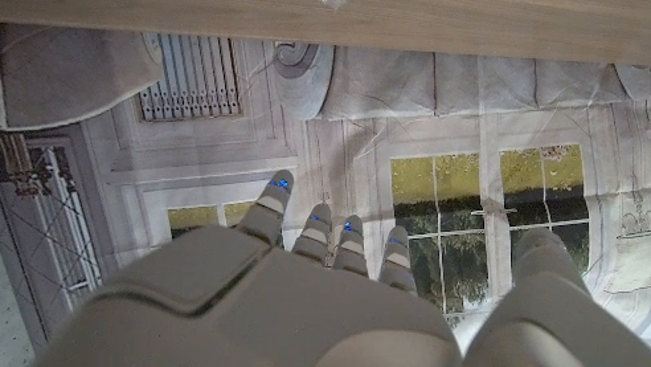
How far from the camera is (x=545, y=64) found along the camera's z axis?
0.468 metres

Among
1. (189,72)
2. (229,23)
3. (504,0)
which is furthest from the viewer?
(189,72)

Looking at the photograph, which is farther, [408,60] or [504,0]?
[408,60]

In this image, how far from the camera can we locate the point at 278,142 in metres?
0.473

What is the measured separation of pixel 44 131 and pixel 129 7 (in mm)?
217

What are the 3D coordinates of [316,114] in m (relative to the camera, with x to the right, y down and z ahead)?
(-0.010, -0.098, 0.475)

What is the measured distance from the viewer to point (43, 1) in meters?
0.352

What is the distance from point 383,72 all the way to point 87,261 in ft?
1.665

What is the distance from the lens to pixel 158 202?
476mm

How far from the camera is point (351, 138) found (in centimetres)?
48.1

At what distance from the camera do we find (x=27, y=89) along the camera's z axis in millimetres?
437

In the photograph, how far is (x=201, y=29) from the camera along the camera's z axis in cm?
40.0

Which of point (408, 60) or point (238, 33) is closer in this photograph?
point (238, 33)

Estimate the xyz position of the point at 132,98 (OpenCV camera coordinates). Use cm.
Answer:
(-26.0, -10.6, 45.9)

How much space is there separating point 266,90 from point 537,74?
450 mm

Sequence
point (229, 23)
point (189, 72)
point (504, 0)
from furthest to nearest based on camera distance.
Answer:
point (189, 72) > point (229, 23) > point (504, 0)

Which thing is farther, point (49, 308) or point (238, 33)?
point (49, 308)

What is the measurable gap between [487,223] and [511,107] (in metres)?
0.185

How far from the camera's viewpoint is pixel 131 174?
0.469 metres

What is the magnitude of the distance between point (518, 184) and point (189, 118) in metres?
0.527

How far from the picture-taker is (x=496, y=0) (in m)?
0.292

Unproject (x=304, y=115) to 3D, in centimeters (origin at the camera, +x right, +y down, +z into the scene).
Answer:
(-2.8, -9.5, 47.3)

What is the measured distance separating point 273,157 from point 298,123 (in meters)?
0.061
